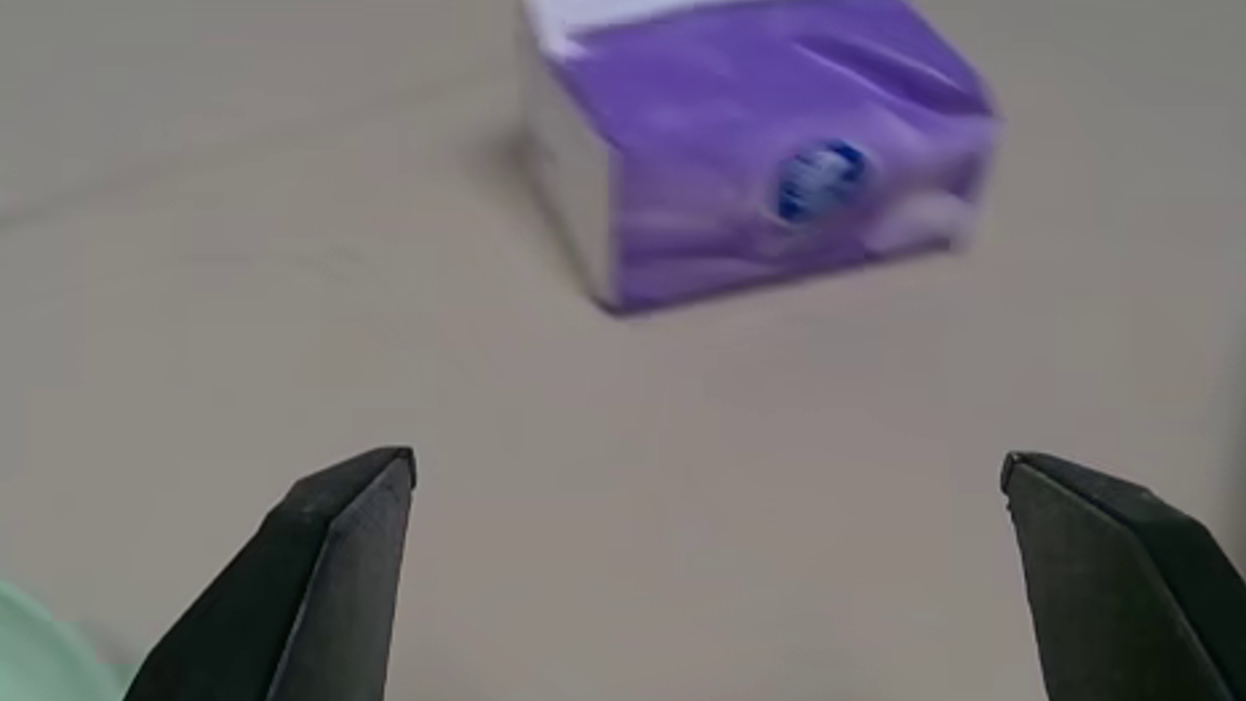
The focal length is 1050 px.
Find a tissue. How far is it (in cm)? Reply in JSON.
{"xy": [748, 113], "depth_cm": 27.7}
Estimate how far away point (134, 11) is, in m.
0.465
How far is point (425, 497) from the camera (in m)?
0.255
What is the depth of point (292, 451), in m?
0.266
